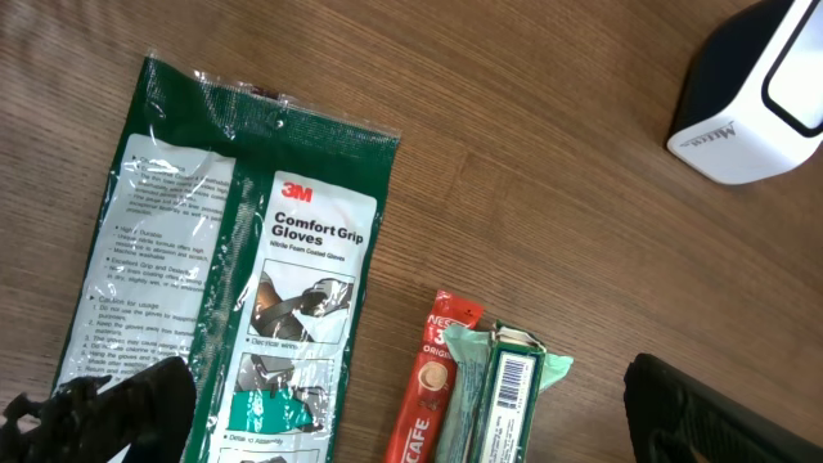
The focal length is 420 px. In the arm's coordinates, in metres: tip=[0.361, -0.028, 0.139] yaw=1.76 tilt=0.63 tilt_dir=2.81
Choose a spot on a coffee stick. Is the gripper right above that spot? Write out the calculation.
Coffee stick: pixel (430, 394)
Where the gripper would land: (322, 312)
Error right in the image ≈ 0.067 m
Error up in the image ≈ -0.051 m
Image right, in the arm's axes = (cos(yaw), sin(yaw)) = (cos(1.76), sin(1.76)) = (-0.188, 0.982)
Image up, in the arm's axes = (-sin(yaw), cos(yaw)) = (-0.982, -0.188)
Move = error right × image right + error up × image up = 0.067 × (-0.188, 0.982) + (-0.051) × (-0.982, -0.188) = (0.037, 0.075) m
Target = tip + move = (0.361, -0.028) + (0.037, 0.075) = (0.398, 0.047) m
Distance to move = √(0.037² + 0.075²) = 0.084 m
Lined up (within 0.02 m)? 0.084 ≥ 0.02, so no
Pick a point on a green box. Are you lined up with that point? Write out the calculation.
Green box: pixel (502, 399)
Where the gripper would land: (322, 312)
Error right in the image ≈ 0.080 m
Error up in the image ≈ -0.038 m
Image right, in the arm's axes = (cos(yaw), sin(yaw)) = (cos(1.76), sin(1.76)) = (-0.188, 0.982)
Image up, in the arm's axes = (-sin(yaw), cos(yaw)) = (-0.982, -0.188)
Move = error right × image right + error up × image up = 0.080 × (-0.188, 0.982) + (-0.038) × (-0.982, -0.188) = (0.022, 0.086) m
Target = tip + move = (0.361, -0.028) + (0.022, 0.086) = (0.383, 0.058) m
Distance to move = √(0.022² + 0.086²) = 0.089 m
Lined up (within 0.02 m)? 0.089 ≥ 0.02, so no
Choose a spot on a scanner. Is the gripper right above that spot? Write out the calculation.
Scanner: pixel (754, 97)
Where the gripper would land: (322, 312)
Error right in the image ≈ 0.281 m
Error up in the image ≈ 0.144 m
Image right, in the arm's axes = (cos(yaw), sin(yaw)) = (cos(1.76), sin(1.76)) = (-0.188, 0.982)
Image up, in the arm's axes = (-sin(yaw), cos(yaw)) = (-0.982, -0.188)
Move = error right × image right + error up × image up = 0.281 × (-0.188, 0.982) + 0.144 × (-0.982, -0.188) = (-0.194, 0.249) m
Target = tip + move = (0.361, -0.028) + (-0.194, 0.249) = (0.167, 0.221) m
Distance to move = √((-0.194)² + 0.249²) = 0.316 m
Lined up (within 0.02 m)? 0.316 ≥ 0.02, so no
